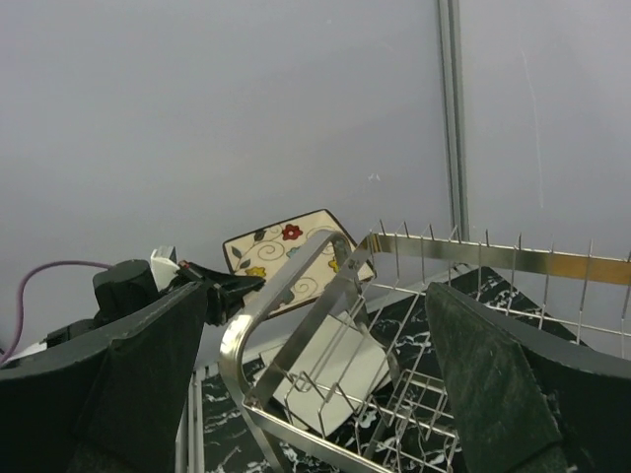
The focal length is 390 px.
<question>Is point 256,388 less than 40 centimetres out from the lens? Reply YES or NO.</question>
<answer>YES.</answer>
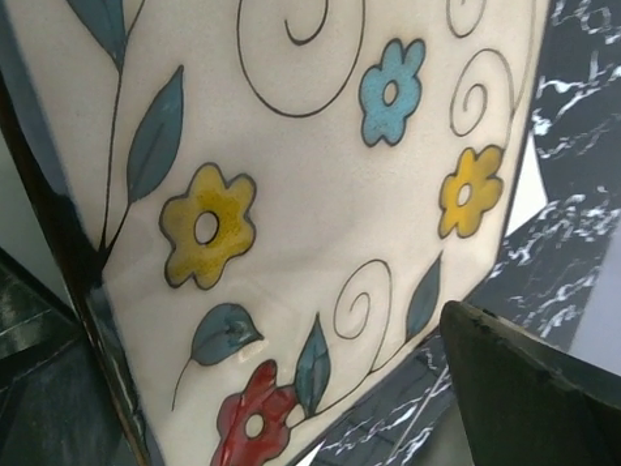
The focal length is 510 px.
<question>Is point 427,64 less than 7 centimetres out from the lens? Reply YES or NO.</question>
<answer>NO.</answer>
